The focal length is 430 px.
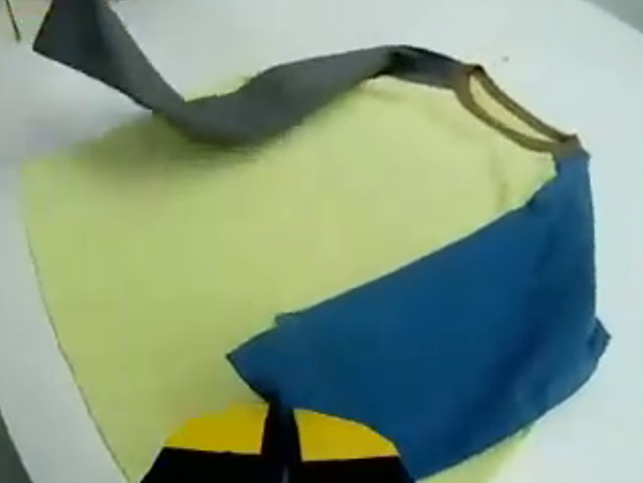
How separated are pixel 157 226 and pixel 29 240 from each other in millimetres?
98

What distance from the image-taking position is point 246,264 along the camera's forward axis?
0.841ft

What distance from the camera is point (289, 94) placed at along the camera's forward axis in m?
0.345

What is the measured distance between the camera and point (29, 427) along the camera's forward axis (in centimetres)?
17.8

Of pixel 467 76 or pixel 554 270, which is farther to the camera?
pixel 467 76

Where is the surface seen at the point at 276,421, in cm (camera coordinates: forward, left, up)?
(11.1, 1.1, -5.0)

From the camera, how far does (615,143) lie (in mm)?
381

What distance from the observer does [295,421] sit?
10.8 cm

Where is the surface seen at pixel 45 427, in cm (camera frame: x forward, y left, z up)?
(18.0, 14.3, -10.4)

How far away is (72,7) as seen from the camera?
237 millimetres

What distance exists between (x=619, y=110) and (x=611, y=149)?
112mm

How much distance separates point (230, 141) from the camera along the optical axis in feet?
1.050

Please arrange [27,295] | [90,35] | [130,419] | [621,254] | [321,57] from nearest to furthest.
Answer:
[130,419], [27,295], [90,35], [621,254], [321,57]

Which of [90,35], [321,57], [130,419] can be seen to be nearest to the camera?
[130,419]

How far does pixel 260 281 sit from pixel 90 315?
0.343 ft

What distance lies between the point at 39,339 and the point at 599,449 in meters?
0.337

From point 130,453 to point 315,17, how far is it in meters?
0.508

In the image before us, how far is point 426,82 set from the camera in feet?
1.298

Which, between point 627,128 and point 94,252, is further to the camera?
point 627,128

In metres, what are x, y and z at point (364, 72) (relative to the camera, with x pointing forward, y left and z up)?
(0.377, -0.042, 0.156)

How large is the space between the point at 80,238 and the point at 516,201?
315 mm

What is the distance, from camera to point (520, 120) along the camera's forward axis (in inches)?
14.58

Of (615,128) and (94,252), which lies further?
(615,128)
